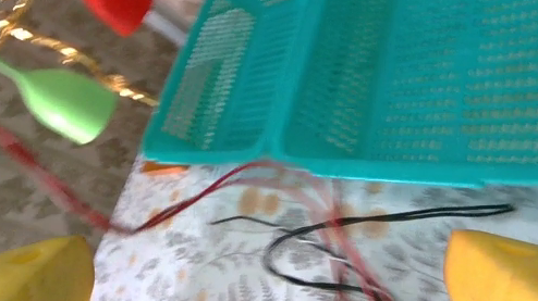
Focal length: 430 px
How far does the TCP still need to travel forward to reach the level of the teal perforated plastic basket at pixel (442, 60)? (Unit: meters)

0.350 m

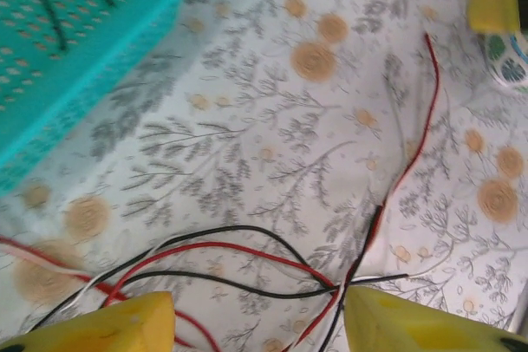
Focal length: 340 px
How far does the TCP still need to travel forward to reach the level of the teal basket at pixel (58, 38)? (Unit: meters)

0.211 m

